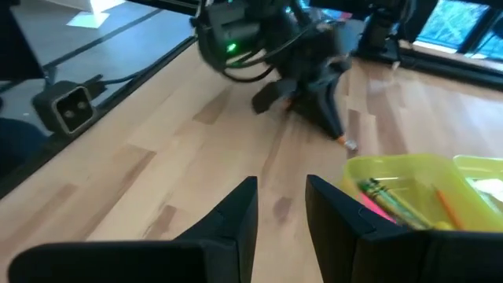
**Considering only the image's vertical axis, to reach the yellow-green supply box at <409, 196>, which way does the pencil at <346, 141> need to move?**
down

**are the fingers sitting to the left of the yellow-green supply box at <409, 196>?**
yes

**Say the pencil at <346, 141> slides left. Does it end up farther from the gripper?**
no

